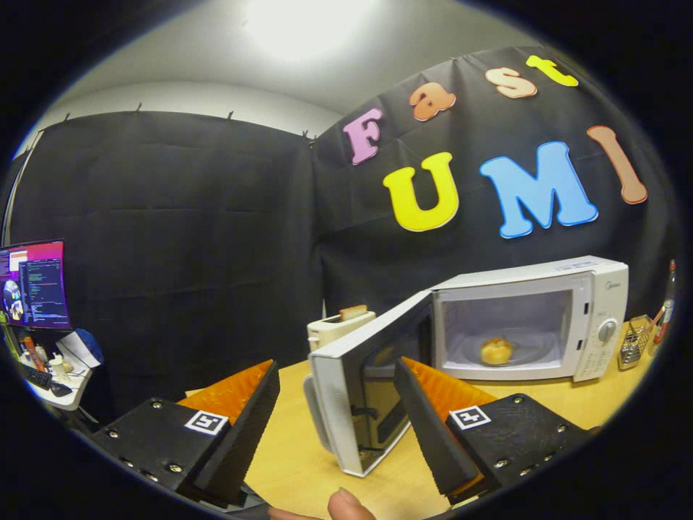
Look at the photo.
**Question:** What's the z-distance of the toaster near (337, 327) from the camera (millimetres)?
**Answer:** 582 millimetres

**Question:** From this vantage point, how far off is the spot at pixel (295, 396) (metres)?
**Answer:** 0.453 metres

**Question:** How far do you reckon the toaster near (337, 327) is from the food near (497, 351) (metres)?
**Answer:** 0.391 metres

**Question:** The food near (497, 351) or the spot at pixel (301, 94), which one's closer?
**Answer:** The food near (497, 351)

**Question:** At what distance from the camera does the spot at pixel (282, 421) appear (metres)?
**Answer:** 0.346 metres

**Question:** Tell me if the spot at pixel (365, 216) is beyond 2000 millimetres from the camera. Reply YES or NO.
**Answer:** NO

